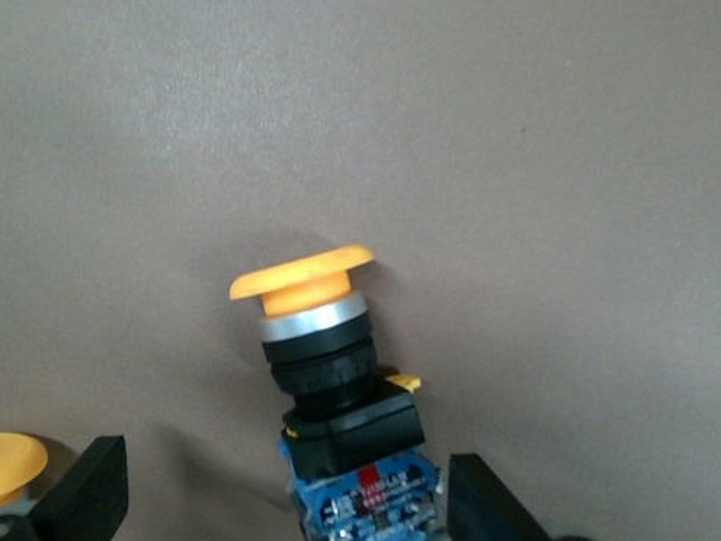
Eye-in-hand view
Question: Which is nearer to the camera, would you say: the spot at pixel (38, 138) or the yellow button at (321, 361)?
Answer: the yellow button at (321, 361)

Question: The spot at pixel (619, 444) or the spot at pixel (396, 454): which one is nearer the camera?
Answer: the spot at pixel (396, 454)

Question: Where along the depth axis is the spot at pixel (369, 349), counting from the camera (inches)? A rough figure will do.
Answer: 6 inches

Question: Give me the depth of the spot at pixel (601, 90). Answer in inches. A rough figure will do.
Answer: 6 inches

Question: Let me check the distance from the spot at pixel (207, 498) to the yellow button at (321, 361). Answer in inches. A rough figure will do.
Answer: 3 inches

Question: Please verify whether the lens is less than 10 inches from the spot at pixel (207, 498). Answer yes or no.
Answer: yes

